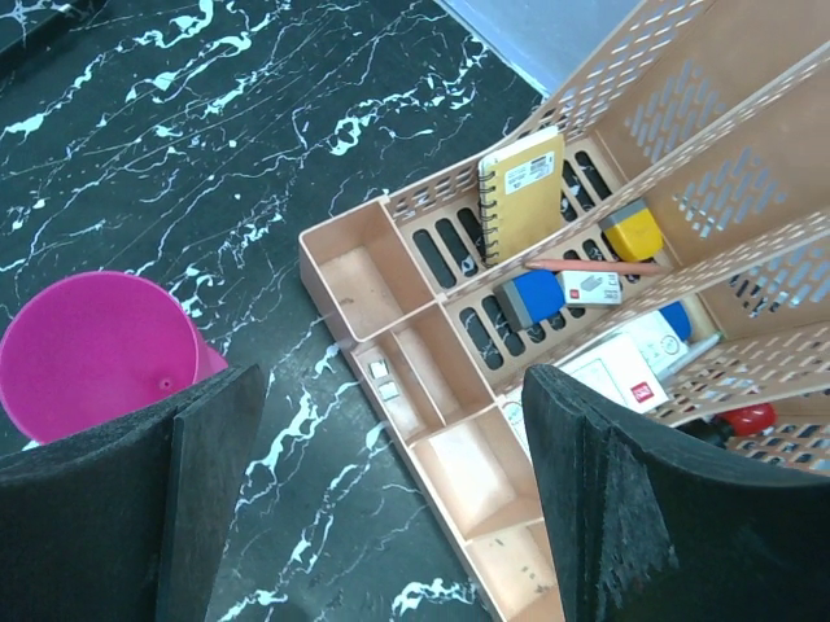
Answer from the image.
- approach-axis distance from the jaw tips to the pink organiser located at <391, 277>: 20.3cm
